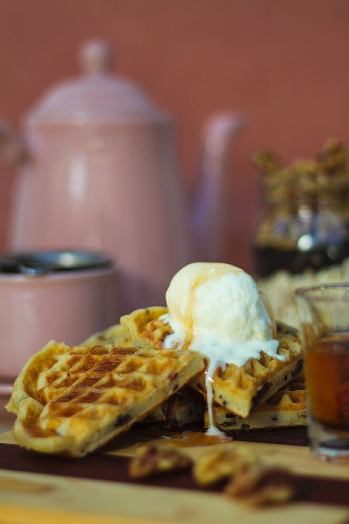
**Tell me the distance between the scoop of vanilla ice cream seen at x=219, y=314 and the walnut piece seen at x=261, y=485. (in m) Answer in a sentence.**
The scoop of vanilla ice cream seen at x=219, y=314 and the walnut piece seen at x=261, y=485 are 0.114 metres apart.

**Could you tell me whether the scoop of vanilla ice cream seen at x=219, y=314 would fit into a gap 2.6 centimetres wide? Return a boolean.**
False

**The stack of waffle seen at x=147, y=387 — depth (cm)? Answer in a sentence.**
In camera coordinates, the stack of waffle seen at x=147, y=387 has a depth of 47.5 centimetres.

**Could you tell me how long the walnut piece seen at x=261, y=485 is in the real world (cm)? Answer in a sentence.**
The longest measurement of the walnut piece seen at x=261, y=485 is around 2.6 centimetres.

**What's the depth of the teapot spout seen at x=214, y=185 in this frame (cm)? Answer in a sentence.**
Along the camera's viewing axis, the teapot spout seen at x=214, y=185 is 77.7 centimetres out.

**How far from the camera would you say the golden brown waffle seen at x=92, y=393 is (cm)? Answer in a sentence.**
From the viewpoint of this photo, the golden brown waffle seen at x=92, y=393 is 48.8 centimetres away.

